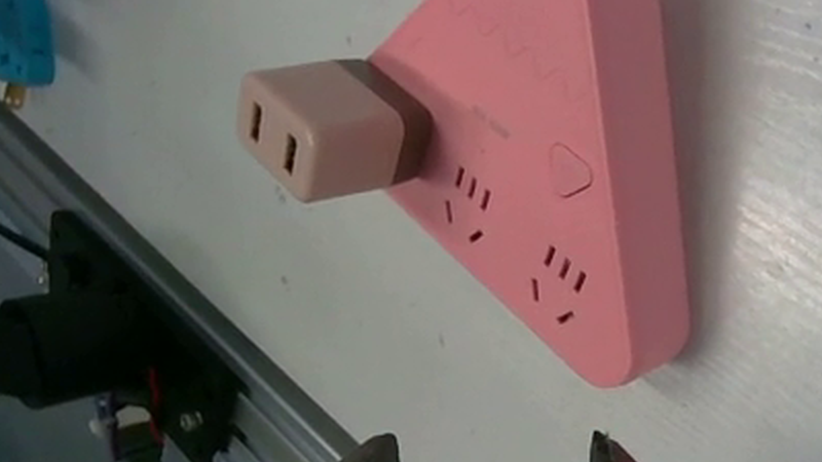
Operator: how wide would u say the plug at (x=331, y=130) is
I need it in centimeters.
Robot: 5.8
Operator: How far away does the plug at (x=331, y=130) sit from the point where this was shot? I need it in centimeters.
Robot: 23.0
